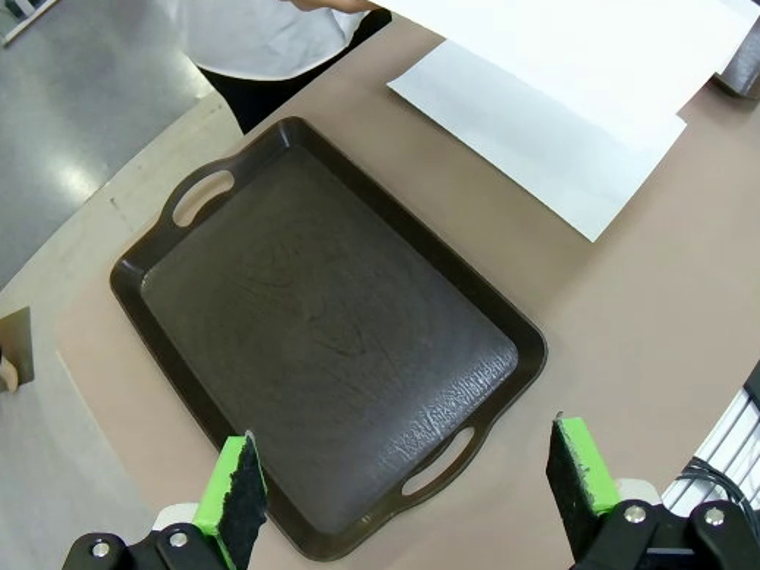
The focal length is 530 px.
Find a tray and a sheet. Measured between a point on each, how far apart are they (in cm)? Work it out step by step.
Tray: at (308, 318), depth ≈ 52.0 cm
Sheet: at (578, 169), depth ≈ 54.1 cm
Gap in the image plane ≈ 32.6 cm
Depth gap = 54.1 - 52.0 = 2.1 cm
Straight-line distance = √(gap in the image plane² + depth gap²) = √(32.6² + 2.1²) = 32.7 cm
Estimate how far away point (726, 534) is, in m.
0.078
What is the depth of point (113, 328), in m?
0.555
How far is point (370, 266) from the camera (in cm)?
53.0
